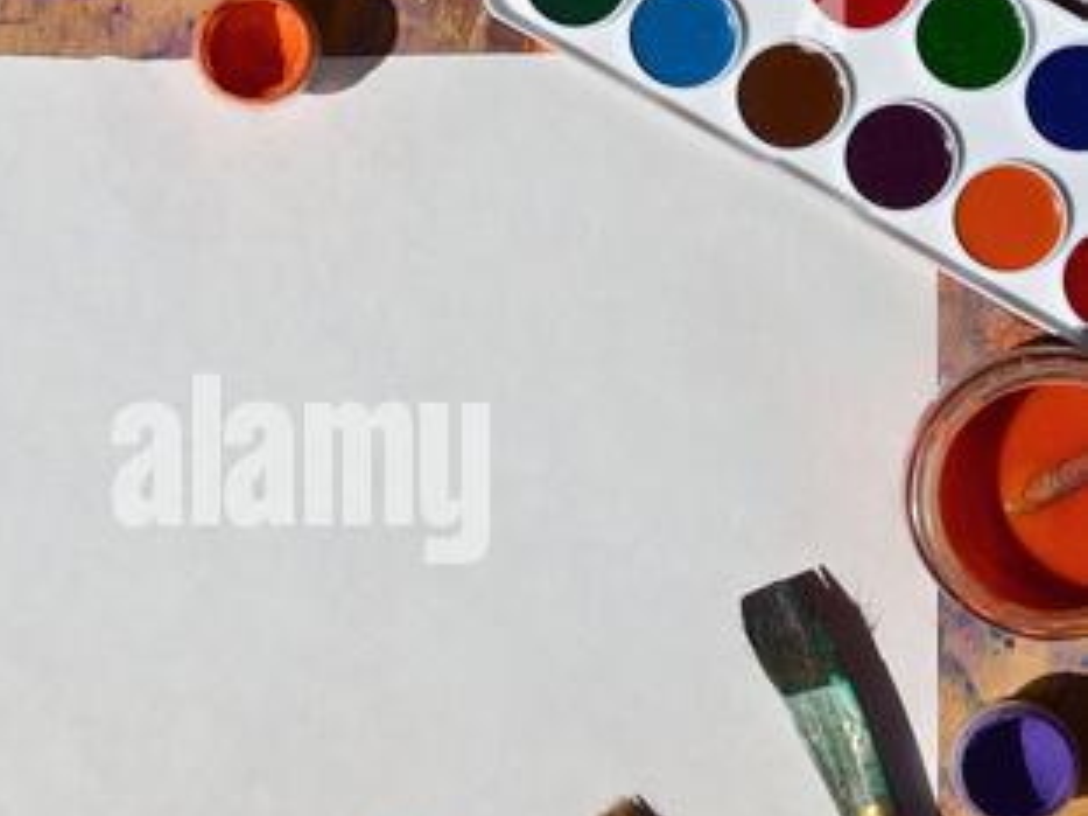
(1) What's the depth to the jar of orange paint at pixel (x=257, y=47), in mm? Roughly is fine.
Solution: ~753mm.
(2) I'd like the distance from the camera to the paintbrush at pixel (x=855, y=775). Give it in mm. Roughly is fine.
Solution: ~753mm.
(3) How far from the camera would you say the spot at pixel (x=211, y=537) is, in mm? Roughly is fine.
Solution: ~763mm.
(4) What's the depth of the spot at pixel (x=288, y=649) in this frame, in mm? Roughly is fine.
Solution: ~763mm.
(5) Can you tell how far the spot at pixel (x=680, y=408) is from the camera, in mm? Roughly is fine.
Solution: ~760mm.
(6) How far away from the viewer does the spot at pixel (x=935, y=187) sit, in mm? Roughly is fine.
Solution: ~746mm.
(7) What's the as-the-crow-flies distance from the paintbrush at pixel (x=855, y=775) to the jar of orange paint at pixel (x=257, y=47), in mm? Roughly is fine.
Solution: ~235mm.
